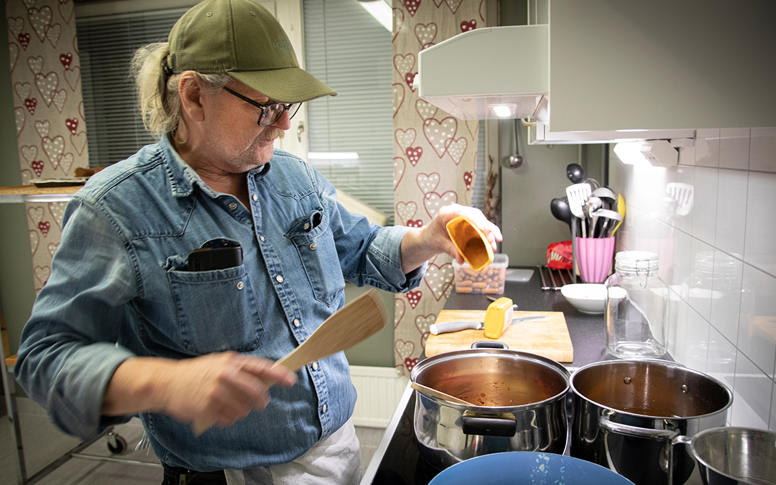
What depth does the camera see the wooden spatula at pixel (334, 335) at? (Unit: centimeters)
The camera is 97.7 cm from the wooden spatula at pixel (334, 335).
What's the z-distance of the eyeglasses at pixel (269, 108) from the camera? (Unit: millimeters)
I'd estimate 1101 mm.
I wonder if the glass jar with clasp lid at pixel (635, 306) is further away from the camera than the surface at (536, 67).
Yes.
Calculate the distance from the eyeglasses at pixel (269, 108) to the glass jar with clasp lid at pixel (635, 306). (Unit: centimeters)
Approximately 87.4 cm.
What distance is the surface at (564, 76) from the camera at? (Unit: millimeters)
The surface at (564, 76) sits about 888 mm away.
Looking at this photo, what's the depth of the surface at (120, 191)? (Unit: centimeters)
Roughly 103.8 cm from the viewpoint.
